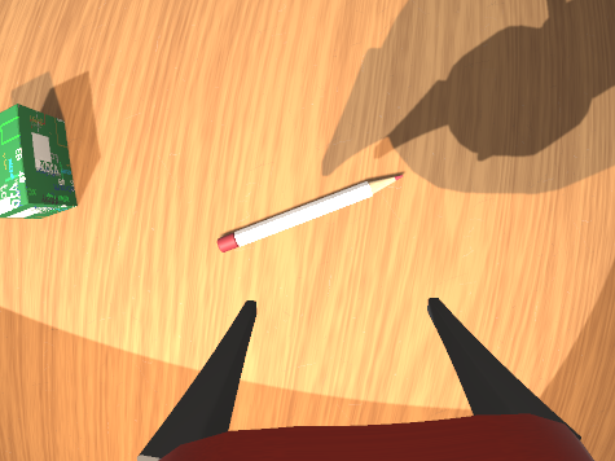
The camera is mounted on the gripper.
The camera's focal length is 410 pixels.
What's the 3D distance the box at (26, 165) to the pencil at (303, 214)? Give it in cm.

19.1

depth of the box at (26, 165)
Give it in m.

0.227

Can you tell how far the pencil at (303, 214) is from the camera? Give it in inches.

10.5

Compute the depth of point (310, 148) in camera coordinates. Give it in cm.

27.5

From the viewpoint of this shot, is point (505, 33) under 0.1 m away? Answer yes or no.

no

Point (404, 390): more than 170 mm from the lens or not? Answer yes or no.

yes

